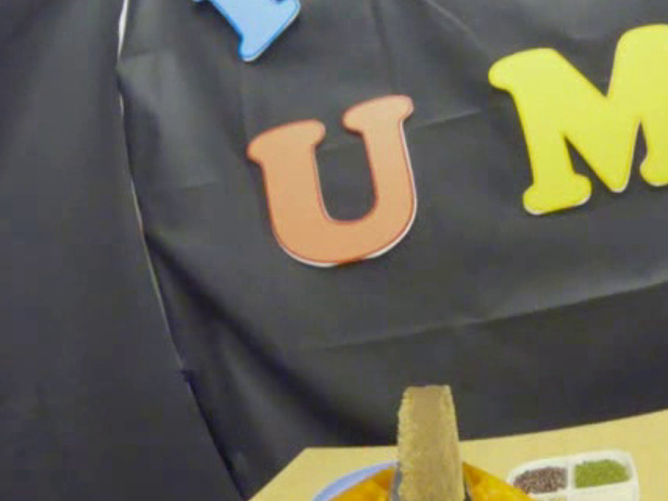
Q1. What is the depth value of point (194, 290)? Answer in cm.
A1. 95.8 centimeters

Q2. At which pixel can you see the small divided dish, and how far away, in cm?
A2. (579, 486), 47.9 centimeters

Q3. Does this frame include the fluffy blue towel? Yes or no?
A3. no

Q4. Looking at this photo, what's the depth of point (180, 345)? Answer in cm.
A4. 96.0 centimeters

